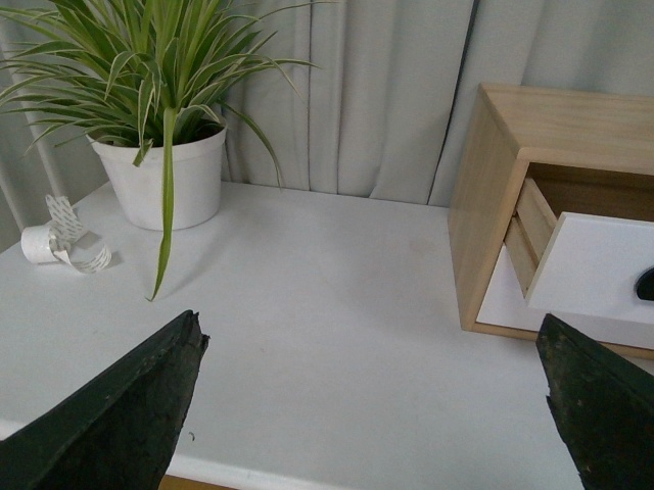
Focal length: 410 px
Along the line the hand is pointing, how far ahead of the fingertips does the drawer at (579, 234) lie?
~158 mm.
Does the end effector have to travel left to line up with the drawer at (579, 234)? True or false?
False.
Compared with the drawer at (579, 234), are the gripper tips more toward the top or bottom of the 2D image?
Bottom.
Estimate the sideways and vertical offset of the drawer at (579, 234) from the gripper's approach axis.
157 mm right, then 54 mm down.
